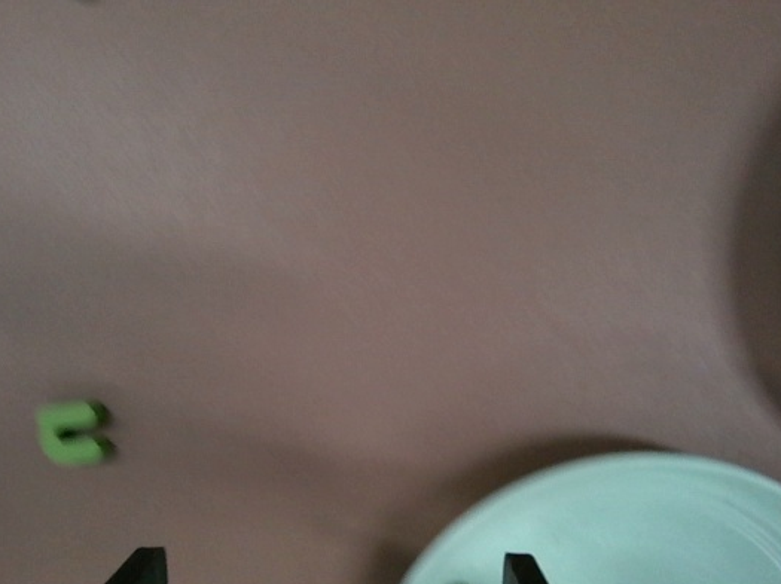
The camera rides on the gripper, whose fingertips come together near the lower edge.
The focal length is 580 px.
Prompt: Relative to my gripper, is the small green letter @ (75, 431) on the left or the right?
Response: Going by the photo, left.

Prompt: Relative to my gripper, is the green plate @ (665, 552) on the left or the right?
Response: Going by the photo, right.

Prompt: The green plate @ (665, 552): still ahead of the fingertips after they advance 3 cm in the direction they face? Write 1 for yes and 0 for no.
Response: 1

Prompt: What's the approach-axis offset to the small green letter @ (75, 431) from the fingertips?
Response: Close to 0.073 m.

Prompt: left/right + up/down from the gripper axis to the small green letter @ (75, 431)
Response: Move 0.111 m left and 0.028 m up.

